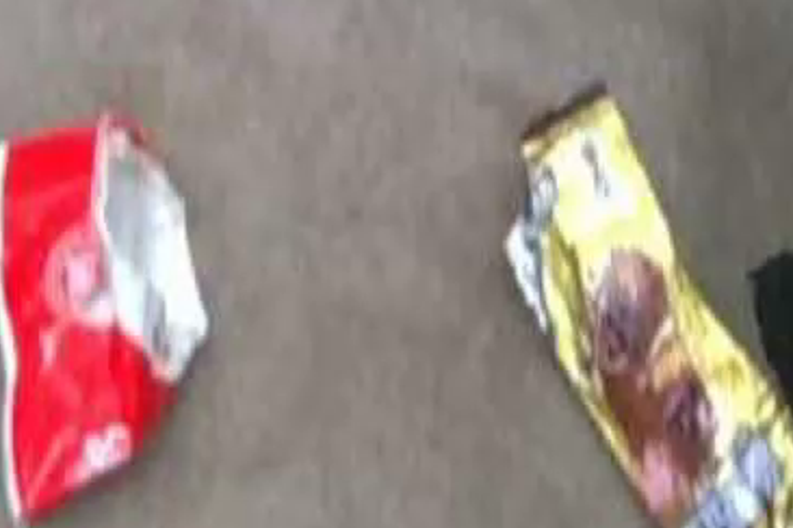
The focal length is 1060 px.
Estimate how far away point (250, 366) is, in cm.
50.8
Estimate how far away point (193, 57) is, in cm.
60.6
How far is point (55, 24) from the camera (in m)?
0.621
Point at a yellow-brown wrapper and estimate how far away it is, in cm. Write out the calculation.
Position in the image: (681, 371)
Edge pixels: (582, 403), (725, 323)
Apparent size = sqrt((725 - 582)^2 + (403 - 323)^2) = 164 px
Physical size ≈ 7.3 cm
Depth = focal length * physical size / apparent size = 1060 * 7.3 / 164 = 47.2 cm
